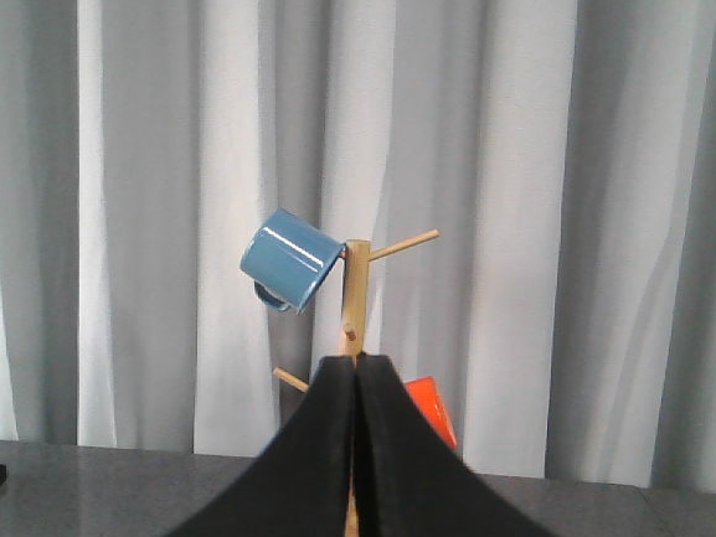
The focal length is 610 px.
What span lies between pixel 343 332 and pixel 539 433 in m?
0.31

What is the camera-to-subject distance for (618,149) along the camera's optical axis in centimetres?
63.7

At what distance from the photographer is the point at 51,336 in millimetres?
729

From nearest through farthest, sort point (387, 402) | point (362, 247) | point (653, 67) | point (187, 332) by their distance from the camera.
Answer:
point (387, 402) → point (362, 247) → point (653, 67) → point (187, 332)

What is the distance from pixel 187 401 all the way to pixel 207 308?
12.3 centimetres

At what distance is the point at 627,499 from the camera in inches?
27.16

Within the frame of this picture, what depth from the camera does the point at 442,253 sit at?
687mm

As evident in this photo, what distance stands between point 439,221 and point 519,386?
20.5 cm

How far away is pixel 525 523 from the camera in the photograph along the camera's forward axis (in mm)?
65

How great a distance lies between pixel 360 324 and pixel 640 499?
41.8cm

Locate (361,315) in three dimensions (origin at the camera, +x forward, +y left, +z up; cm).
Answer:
(50.5, -0.3, -3.9)

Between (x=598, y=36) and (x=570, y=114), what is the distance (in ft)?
0.27

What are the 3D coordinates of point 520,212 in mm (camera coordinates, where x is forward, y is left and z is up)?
(646, -171, 59)

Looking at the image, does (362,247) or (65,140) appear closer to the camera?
(362,247)

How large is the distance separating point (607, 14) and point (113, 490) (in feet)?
2.31

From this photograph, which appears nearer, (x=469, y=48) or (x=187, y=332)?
(x=469, y=48)

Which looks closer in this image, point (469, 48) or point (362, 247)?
point (362, 247)

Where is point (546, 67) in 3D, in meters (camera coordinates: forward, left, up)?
(0.612, -0.189, 0.201)

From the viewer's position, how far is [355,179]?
65.7cm

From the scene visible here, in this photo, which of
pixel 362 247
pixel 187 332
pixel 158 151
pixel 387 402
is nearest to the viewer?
pixel 387 402

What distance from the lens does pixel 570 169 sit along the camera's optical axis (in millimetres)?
663

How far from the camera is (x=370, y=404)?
3.65 inches

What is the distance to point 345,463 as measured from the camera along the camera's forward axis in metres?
0.08
